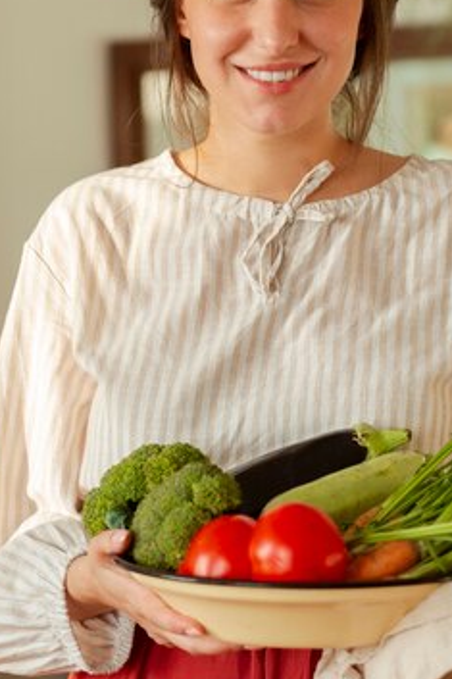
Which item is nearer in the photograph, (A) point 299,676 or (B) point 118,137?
(A) point 299,676

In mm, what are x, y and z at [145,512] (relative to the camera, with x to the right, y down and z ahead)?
(-63, 134, 1488)

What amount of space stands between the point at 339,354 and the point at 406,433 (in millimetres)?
124

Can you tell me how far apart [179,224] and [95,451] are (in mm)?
218

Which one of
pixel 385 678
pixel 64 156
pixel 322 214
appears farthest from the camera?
pixel 64 156

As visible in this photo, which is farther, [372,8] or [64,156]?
[64,156]

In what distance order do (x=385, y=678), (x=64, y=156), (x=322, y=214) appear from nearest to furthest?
(x=385, y=678)
(x=322, y=214)
(x=64, y=156)

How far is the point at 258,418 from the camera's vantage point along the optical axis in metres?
1.65

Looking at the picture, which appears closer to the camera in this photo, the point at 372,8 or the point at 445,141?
the point at 372,8

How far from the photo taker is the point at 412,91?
138 inches

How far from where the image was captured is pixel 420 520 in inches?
57.7

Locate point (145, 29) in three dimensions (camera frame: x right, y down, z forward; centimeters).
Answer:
(-14, -53, 328)

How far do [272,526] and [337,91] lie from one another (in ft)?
1.52

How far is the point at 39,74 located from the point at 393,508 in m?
1.89

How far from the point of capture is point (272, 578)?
137 centimetres

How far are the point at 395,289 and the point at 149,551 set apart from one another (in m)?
0.36

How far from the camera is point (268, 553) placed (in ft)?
4.52

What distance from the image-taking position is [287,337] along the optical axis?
166cm

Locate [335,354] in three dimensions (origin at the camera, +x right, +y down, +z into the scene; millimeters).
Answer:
(95, 13, 1648)

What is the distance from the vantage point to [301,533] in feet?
4.51

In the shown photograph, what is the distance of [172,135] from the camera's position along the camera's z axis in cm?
195

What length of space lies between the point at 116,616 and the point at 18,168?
5.57ft

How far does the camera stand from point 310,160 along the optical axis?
173cm
